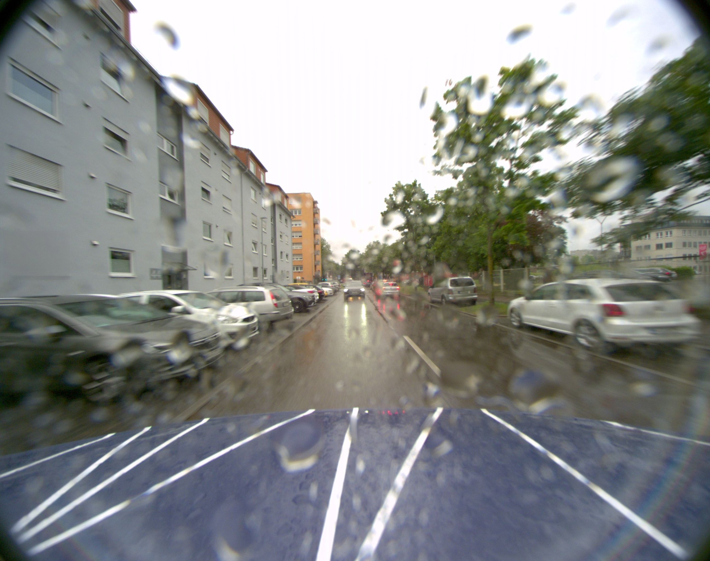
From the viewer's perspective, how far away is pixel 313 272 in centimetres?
6138

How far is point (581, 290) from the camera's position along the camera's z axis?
215 inches

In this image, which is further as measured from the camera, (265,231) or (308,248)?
(308,248)

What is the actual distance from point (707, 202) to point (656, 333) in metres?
8.21

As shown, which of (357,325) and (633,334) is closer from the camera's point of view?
(633,334)

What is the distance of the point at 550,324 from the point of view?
241 inches

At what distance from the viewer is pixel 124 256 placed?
11478 millimetres

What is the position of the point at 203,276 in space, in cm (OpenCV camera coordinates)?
(-1052, -48, 1719)

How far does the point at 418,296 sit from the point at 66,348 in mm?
21971

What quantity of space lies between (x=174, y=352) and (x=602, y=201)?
11265 millimetres

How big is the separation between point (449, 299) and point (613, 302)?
28.1 ft

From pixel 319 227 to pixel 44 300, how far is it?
216 feet

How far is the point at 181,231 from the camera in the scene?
15446 mm

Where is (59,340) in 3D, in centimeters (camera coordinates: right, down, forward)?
(-391, 75, 328)

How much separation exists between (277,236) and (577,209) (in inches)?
1220

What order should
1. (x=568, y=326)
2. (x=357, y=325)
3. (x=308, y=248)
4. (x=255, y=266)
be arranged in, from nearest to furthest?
(x=568, y=326)
(x=357, y=325)
(x=255, y=266)
(x=308, y=248)

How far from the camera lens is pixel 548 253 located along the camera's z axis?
2020 centimetres

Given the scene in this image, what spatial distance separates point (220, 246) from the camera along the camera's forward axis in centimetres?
1941

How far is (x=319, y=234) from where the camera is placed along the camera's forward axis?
72.0 metres

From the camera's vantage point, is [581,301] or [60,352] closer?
[60,352]

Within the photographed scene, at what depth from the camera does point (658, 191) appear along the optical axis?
7.97 meters

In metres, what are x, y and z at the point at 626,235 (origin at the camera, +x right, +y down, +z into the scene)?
(10.79, -1.91, 9.95)

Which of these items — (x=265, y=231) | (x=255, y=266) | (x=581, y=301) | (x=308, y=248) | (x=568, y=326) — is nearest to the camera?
(x=581, y=301)
